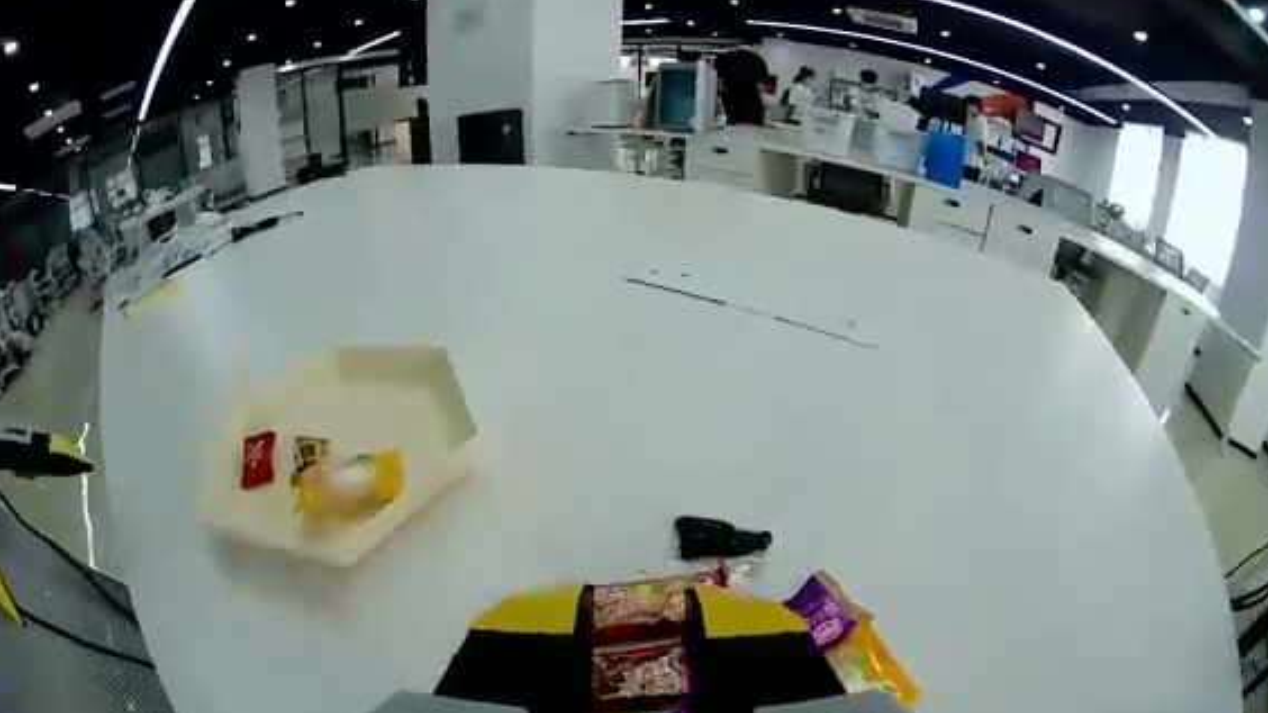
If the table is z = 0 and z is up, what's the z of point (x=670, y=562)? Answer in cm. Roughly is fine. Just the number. 0
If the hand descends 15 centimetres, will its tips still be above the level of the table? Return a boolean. False.
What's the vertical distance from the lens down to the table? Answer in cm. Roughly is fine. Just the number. 21
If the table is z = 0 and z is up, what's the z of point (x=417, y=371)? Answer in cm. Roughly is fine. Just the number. 2
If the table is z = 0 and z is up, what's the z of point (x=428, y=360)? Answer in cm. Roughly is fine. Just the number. 3
